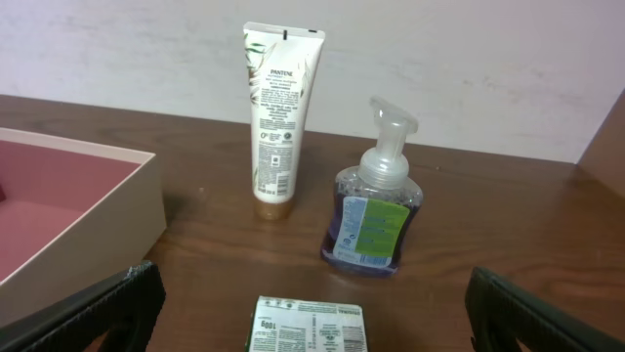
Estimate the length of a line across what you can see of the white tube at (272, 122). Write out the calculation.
Actual size ~ 20.9 cm
Edges: (261, 216), (285, 26)
Size in the image = sqrt((285 - 261)**2 + (216 - 26)**2) = 192 px
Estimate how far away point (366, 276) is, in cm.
32.0
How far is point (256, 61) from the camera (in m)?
0.303
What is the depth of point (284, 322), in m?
0.237
